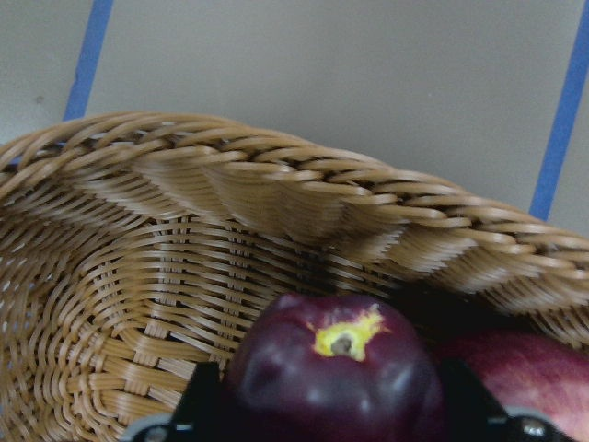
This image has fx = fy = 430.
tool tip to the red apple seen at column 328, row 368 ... 3.6cm
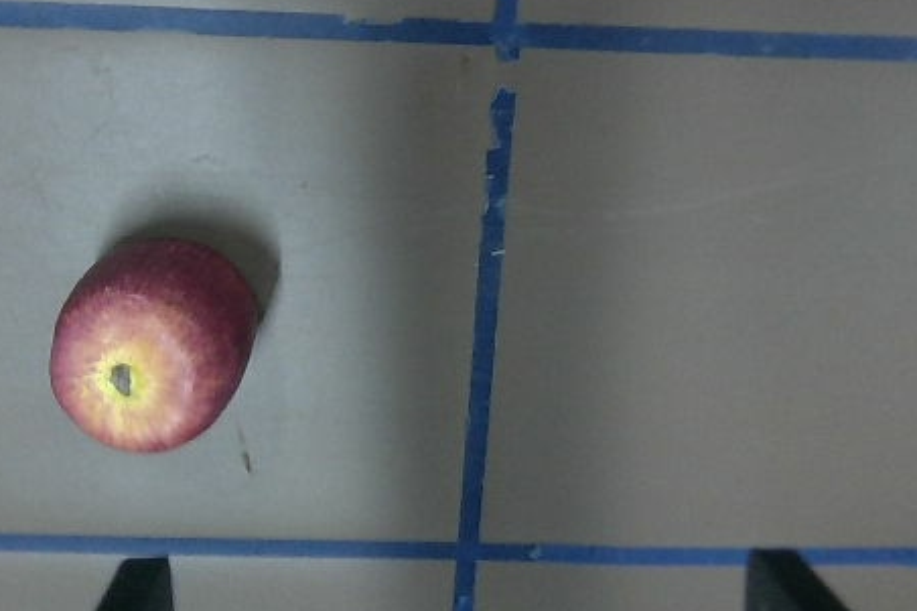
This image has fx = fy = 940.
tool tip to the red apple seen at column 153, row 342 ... 19.9cm
